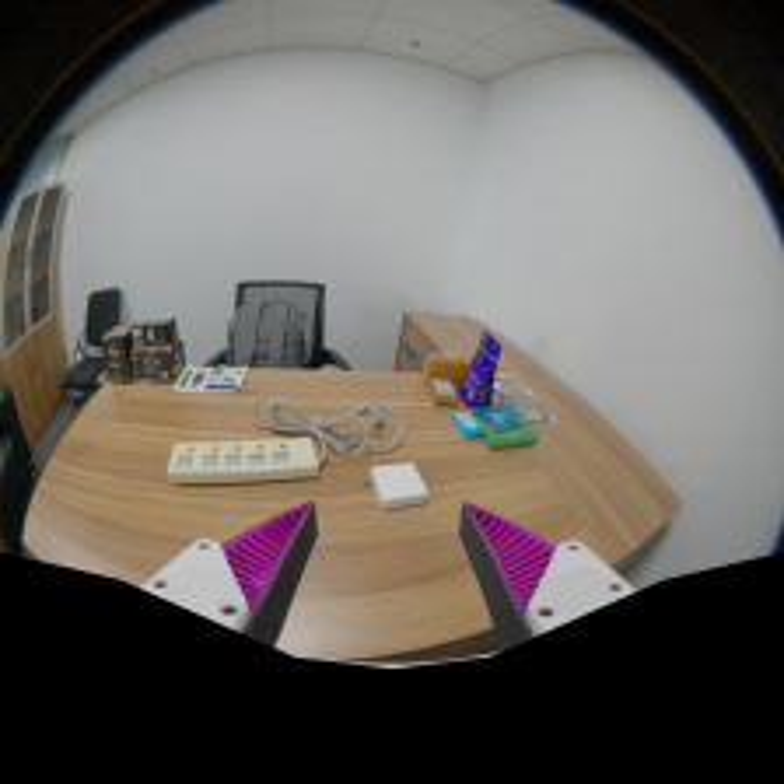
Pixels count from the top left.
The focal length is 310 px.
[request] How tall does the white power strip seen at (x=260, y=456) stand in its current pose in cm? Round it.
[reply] Around 4 centimetres
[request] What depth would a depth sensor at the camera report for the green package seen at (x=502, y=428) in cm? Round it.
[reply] Around 68 centimetres
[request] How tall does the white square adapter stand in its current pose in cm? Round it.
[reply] Around 3 centimetres
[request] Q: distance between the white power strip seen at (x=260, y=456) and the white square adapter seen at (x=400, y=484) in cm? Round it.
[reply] Around 24 centimetres
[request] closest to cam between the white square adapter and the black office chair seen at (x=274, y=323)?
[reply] The white square adapter
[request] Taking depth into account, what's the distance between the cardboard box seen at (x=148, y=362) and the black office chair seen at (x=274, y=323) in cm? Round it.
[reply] Around 60 centimetres
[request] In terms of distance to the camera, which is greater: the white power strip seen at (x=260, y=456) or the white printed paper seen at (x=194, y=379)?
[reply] The white printed paper
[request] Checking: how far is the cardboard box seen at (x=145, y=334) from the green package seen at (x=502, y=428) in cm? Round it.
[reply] Around 91 centimetres
